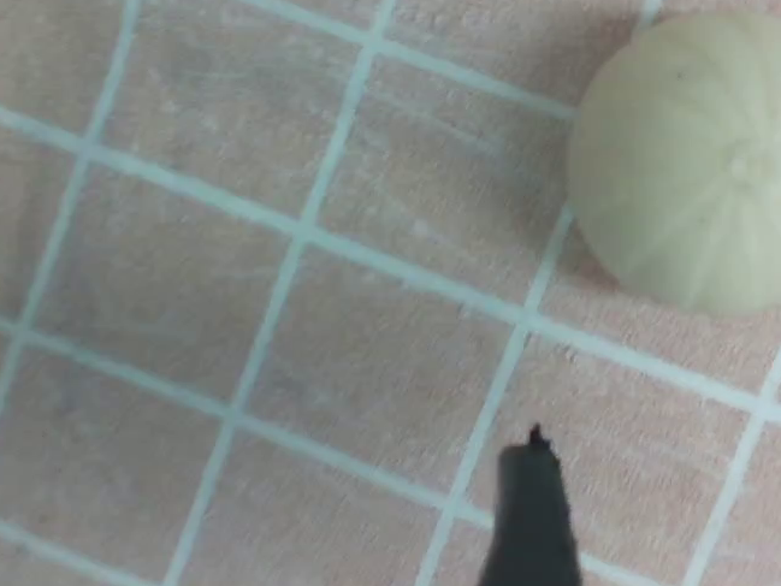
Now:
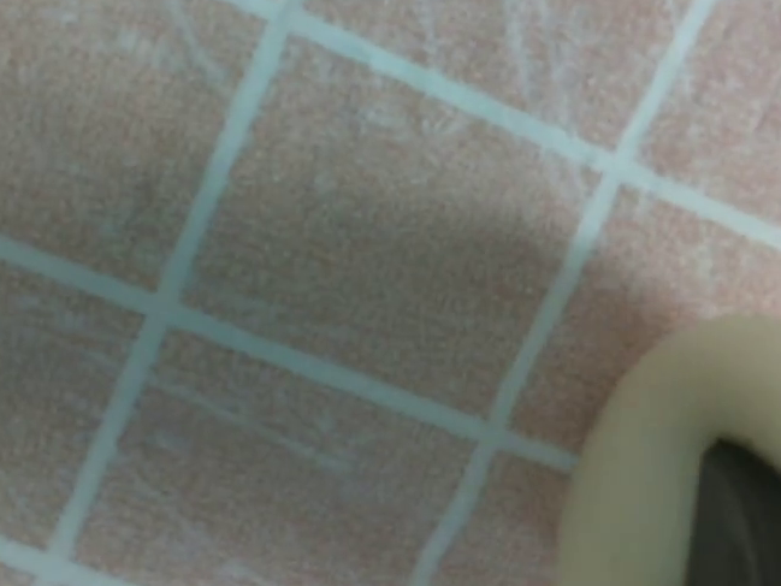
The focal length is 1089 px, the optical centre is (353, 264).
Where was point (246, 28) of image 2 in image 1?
out of view
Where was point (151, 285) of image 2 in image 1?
[363, 26]
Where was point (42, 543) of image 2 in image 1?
[297, 210]
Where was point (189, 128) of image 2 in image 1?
out of view
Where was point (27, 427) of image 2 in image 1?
[287, 128]
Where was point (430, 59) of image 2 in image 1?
out of view
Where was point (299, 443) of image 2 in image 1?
[465, 135]
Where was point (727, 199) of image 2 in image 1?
out of view
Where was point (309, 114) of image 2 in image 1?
out of view
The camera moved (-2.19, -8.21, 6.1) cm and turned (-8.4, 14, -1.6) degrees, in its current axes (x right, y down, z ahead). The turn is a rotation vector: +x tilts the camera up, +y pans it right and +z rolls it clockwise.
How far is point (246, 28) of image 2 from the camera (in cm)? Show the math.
Same point in image 1: out of view, so can't triangulate
Estimated depth ≈ 13.5 cm
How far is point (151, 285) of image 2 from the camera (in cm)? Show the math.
Same point in image 1: (363, 26)
Lens distortion: small
Corrected for the turn = (363, 26) rotated by (8.4, -14, 1.6) degrees = (95, -162)
Parallax in y = -162 - 285 = -447 px
Pixels from centre = -162 - 264 = -426 px
Depth = (focal length · move down - pixels from centre · move ahead) / parallax = (1089 · (-8.21) - (-426) · 6.1) / (-447) = (-8940.69 - (-2598.6)) / (-447) = -6342.09 / (-447) = 14.2 cm
